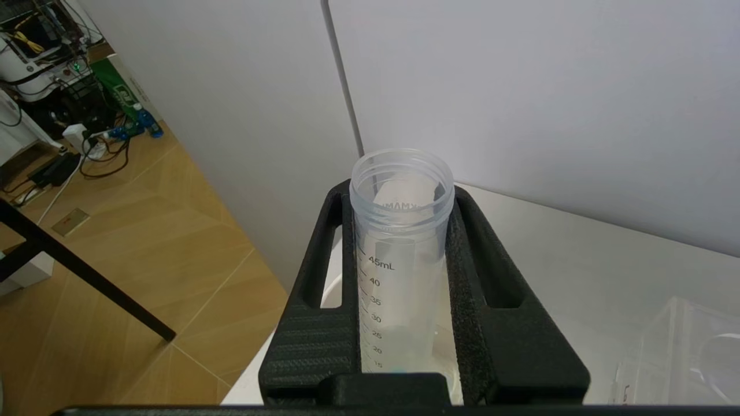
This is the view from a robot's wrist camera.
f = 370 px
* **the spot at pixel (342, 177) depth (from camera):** 47cm.
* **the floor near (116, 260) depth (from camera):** 164cm.
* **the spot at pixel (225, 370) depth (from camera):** 119cm.
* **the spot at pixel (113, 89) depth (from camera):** 226cm.
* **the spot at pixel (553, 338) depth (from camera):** 7cm.
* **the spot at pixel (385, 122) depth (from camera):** 34cm.
